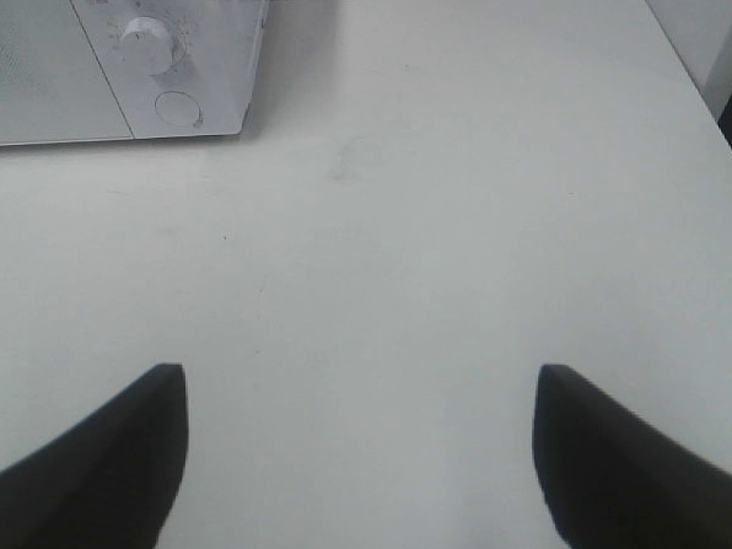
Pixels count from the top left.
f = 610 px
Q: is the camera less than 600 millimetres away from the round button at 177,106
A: yes
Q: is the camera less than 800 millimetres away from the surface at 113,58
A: yes
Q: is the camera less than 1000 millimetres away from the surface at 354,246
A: yes
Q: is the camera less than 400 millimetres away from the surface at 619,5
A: no
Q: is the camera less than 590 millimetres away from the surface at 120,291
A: yes
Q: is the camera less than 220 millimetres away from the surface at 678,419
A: no
